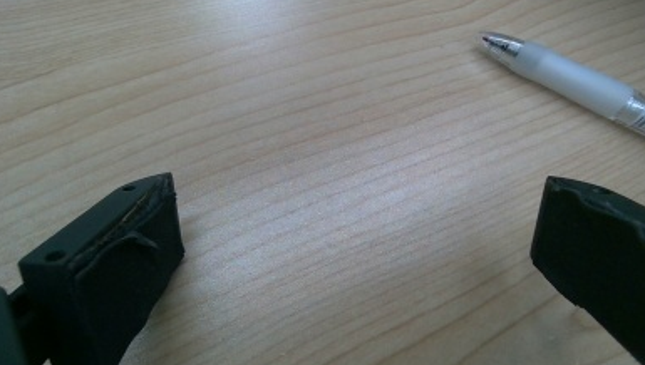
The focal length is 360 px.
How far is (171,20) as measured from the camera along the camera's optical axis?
13.3 centimetres

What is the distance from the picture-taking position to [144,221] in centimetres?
7.1

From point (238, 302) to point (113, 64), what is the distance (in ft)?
0.298

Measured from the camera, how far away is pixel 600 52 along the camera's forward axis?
148mm

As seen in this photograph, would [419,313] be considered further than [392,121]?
No

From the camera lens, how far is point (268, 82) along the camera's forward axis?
0.407 feet

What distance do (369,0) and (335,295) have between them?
0.118 m

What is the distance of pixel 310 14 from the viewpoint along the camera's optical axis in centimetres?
14.1

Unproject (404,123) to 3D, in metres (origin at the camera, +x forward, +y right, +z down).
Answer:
(0.122, 0.027, -0.020)

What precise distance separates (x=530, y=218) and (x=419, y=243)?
3.7cm

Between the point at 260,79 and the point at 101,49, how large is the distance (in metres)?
0.056

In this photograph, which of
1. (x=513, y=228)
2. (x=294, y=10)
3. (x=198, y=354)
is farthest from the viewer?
(x=294, y=10)

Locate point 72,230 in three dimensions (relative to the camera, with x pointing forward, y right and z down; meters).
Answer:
(0.063, -0.044, 0.008)

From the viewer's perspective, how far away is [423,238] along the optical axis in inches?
4.12

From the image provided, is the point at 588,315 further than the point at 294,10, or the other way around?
the point at 294,10

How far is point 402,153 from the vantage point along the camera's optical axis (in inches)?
4.60

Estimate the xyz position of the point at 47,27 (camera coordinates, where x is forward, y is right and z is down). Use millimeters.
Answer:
(126, -97, -55)

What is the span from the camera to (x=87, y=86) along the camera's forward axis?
4.59 inches

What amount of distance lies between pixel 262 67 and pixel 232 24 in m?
0.024

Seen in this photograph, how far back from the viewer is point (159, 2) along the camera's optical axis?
13.6cm

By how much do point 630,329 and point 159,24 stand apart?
15.7 centimetres

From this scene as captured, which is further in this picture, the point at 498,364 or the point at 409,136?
the point at 409,136

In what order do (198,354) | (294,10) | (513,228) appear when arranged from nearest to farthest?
(198,354) → (513,228) → (294,10)
